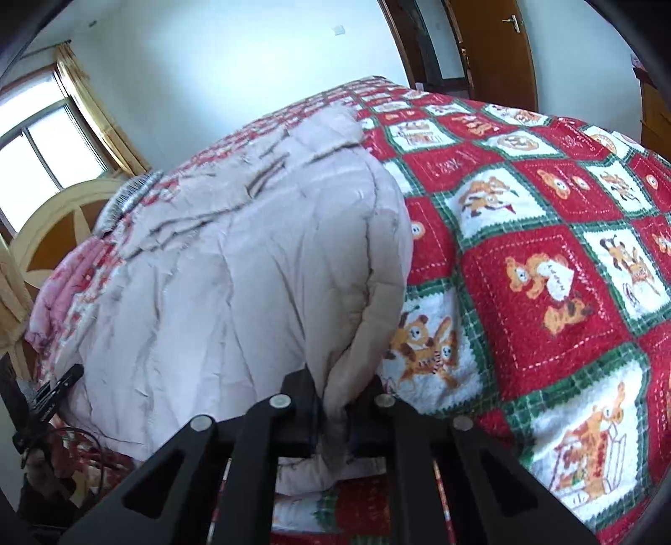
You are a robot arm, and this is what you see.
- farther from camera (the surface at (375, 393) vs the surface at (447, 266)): the surface at (447, 266)
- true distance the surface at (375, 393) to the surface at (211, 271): 0.191 meters
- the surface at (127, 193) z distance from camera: 1.185 meters
